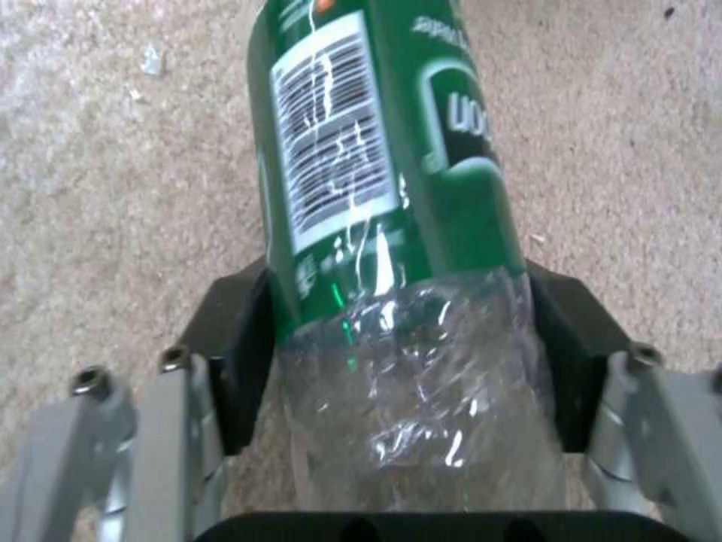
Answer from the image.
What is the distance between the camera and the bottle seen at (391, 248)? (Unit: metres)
Approximately 0.084 metres.

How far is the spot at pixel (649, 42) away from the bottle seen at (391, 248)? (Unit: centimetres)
Approximately 19.0 centimetres.

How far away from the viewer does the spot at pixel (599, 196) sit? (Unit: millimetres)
Approximately 154 millimetres.

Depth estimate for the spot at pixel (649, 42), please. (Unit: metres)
Approximately 0.182 metres.

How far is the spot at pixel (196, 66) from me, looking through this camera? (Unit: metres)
Approximately 0.147 metres.

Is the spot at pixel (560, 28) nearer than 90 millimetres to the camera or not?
No.

